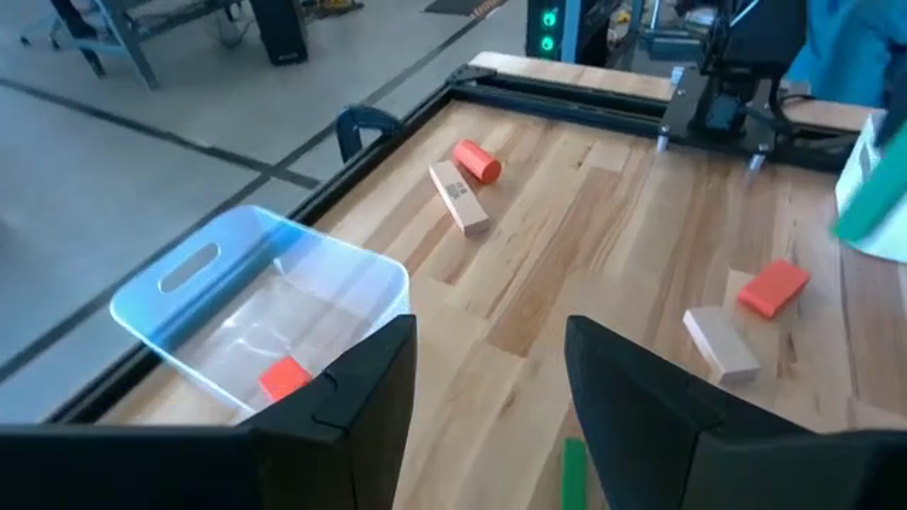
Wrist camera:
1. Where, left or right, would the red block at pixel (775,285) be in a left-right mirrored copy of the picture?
left
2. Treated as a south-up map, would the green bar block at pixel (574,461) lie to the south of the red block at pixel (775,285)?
no
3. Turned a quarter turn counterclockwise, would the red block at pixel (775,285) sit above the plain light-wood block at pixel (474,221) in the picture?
yes
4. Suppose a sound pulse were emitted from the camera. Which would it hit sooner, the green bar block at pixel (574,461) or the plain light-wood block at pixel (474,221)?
the green bar block
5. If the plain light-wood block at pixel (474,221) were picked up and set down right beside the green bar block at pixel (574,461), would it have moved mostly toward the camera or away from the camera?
toward the camera
